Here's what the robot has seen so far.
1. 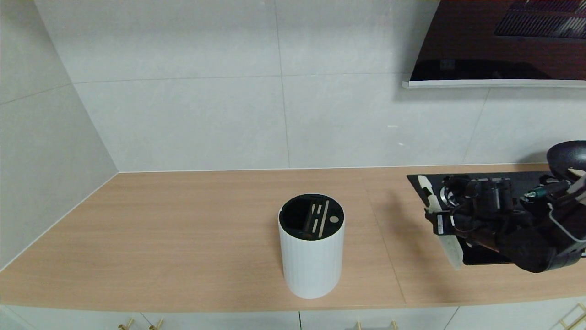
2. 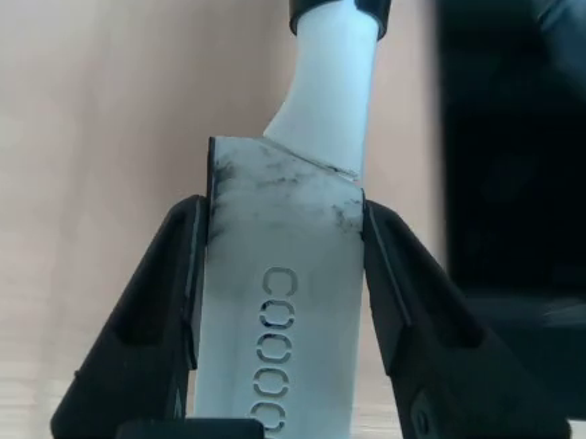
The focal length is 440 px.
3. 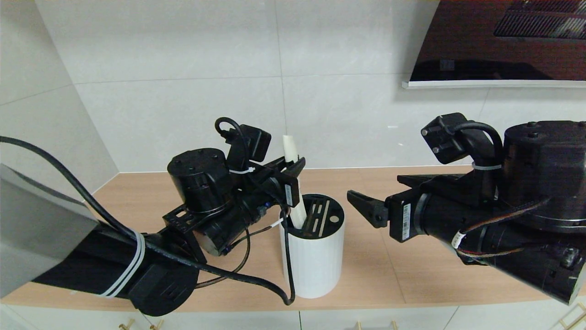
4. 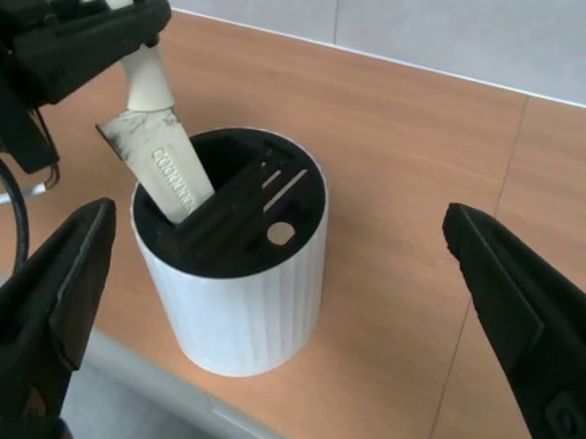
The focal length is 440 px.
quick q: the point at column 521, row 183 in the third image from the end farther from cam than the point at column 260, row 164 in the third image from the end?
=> yes
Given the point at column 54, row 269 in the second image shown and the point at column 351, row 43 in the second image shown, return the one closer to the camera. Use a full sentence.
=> Between the point at column 54, row 269 in the second image shown and the point at column 351, row 43 in the second image shown, the one closer to the camera is the point at column 351, row 43 in the second image shown.
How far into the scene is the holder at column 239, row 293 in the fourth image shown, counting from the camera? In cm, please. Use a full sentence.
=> Relative to the camera, the holder at column 239, row 293 in the fourth image shown sits at a depth of 30.6 cm.
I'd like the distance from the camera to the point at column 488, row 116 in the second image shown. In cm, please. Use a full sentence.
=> The photo places the point at column 488, row 116 in the second image shown at a depth of 24.7 cm.
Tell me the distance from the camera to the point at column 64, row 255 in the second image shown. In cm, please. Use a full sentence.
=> The point at column 64, row 255 in the second image shown has a depth from the camera of 20.8 cm.
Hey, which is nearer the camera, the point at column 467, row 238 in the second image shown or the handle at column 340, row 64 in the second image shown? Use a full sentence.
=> Looking at the point at column 467, row 238 in the second image shown and the handle at column 340, row 64 in the second image shown, what sits nearer the lens is the handle at column 340, row 64 in the second image shown.
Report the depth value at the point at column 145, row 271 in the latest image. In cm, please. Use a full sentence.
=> The distance between the lens and the point at column 145, row 271 in the latest image is 48.5 cm.
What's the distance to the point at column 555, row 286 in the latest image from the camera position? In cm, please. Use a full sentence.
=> The point at column 555, row 286 in the latest image sits 9.7 cm from the camera.
